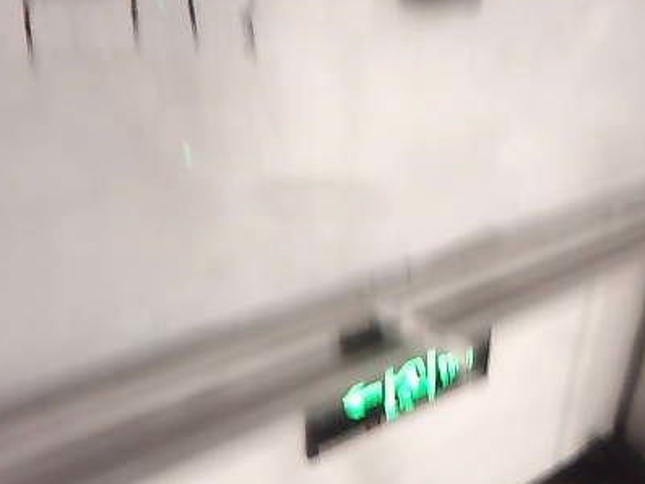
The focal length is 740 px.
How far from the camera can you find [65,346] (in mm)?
457

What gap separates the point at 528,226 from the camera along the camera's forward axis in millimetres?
681

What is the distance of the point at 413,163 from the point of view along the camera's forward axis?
55.4 cm

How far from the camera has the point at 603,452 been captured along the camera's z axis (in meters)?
1.664

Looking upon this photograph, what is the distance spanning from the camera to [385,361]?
0.541 m

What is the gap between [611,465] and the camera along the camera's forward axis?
5.420 feet

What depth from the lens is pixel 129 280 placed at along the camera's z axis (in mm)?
461

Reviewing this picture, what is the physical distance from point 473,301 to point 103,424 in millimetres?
308

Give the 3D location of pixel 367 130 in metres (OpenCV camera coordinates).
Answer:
(0.032, -0.076, 0.514)

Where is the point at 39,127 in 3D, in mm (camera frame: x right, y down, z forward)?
(-138, -56, 393)

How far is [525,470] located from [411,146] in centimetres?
117.8

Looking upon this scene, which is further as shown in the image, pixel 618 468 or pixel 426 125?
pixel 618 468

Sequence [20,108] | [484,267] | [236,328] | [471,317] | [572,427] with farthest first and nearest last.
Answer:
[572,427], [484,267], [471,317], [236,328], [20,108]

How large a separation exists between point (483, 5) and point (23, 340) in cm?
36.9

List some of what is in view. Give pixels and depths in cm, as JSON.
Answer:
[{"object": "tray", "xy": [124, 392], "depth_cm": 48.6}]

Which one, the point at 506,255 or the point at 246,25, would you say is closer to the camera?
the point at 246,25

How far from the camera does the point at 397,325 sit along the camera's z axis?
1.908ft

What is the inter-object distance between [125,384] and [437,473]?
2.986ft
